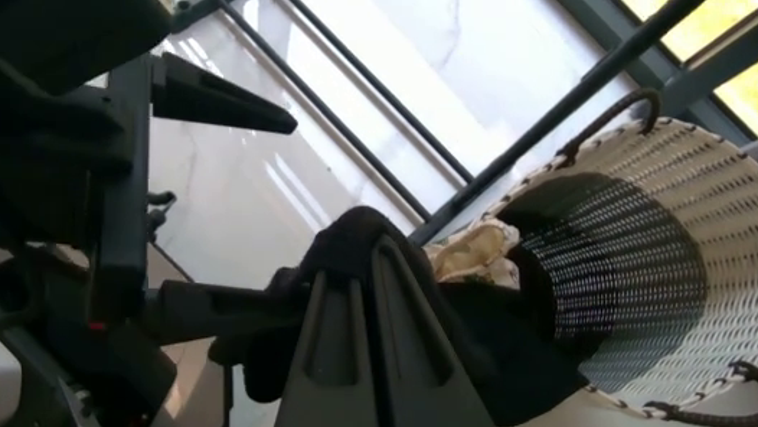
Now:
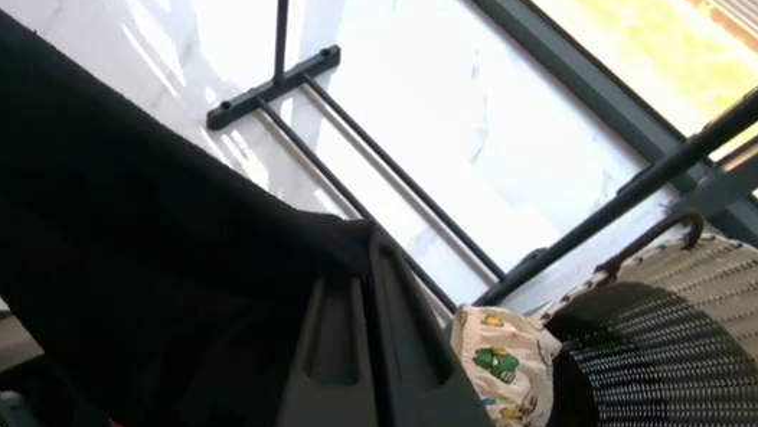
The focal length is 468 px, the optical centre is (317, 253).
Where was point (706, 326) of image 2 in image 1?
[658, 215]
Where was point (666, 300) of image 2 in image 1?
[623, 191]
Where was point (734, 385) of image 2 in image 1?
[678, 269]
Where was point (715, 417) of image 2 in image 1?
[659, 300]
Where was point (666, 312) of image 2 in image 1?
[622, 203]
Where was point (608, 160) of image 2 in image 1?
[579, 63]
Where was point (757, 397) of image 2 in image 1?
[697, 278]
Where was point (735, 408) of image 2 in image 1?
[677, 290]
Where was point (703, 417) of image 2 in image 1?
[649, 301]
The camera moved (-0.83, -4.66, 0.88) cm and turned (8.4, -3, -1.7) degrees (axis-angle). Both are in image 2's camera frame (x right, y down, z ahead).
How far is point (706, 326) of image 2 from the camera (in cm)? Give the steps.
Same point in image 1: (658, 215)
Lens distortion: too large to triangulate
Depth ~ 64.3 cm
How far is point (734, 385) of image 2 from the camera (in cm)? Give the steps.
Same point in image 1: (678, 269)
Lens distortion: too large to triangulate
Depth ~ 65.6 cm
